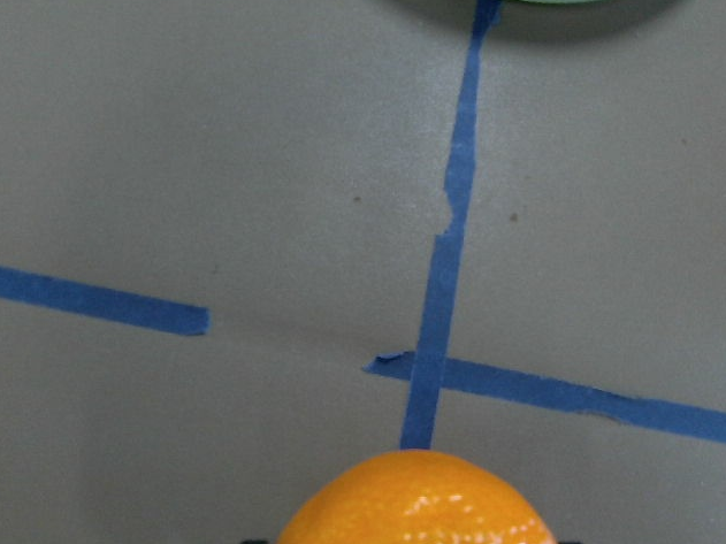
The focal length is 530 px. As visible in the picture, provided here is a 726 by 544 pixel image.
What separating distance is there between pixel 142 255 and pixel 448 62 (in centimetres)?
12.8

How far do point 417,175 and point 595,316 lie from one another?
0.252 feet

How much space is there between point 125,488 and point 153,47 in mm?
148

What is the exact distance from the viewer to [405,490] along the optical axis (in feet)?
0.45

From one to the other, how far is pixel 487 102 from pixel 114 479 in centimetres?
17.5

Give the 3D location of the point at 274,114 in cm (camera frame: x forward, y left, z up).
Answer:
(18.7, 3.1, 5.5)

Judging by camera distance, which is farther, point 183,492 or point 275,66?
point 275,66

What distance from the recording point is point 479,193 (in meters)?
0.18

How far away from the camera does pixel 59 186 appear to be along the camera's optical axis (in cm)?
17.6

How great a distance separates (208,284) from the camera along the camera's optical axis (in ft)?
0.56

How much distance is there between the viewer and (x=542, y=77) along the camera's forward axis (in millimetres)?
197

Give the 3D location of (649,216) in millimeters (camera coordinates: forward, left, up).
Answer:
(187, -101, 20)

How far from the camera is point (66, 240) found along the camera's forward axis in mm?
172

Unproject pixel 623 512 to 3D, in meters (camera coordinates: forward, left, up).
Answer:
(0.165, -0.081, -0.075)

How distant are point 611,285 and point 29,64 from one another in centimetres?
21.5

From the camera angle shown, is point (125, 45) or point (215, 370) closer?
point (215, 370)

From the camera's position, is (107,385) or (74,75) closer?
(107,385)

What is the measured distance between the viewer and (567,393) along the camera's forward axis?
172 mm

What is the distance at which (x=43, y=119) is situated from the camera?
18.1 centimetres

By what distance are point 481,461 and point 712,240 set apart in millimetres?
113

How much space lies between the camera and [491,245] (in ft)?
0.59
